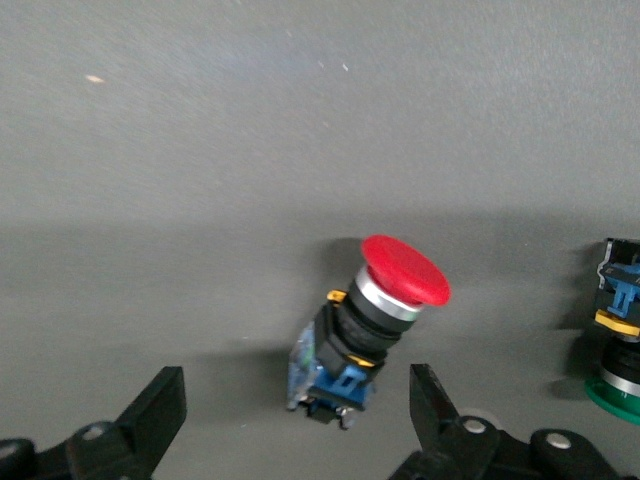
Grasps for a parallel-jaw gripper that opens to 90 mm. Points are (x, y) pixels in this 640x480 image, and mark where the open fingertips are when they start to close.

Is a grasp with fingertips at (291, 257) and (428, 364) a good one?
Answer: Yes

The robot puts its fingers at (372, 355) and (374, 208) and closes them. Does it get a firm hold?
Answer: No

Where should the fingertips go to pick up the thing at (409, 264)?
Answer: [[299, 294], [403, 344]]

